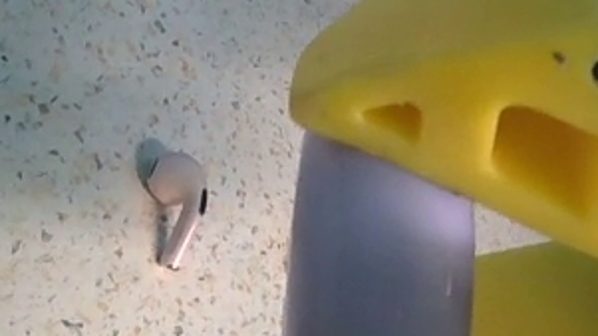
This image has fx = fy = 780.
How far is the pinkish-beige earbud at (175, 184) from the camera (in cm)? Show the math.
True span ≈ 2.7 cm
Edges: (169, 151), (188, 245)
Span in pixels = √((188 − 169)² + (245 − 151)²) = 96 px
Depth = focal length × true span / span in pixels = 780 × 2.7 / 96 = 21.9 cm
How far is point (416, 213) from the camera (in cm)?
7.9
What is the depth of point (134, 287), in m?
0.206
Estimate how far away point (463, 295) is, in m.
0.081
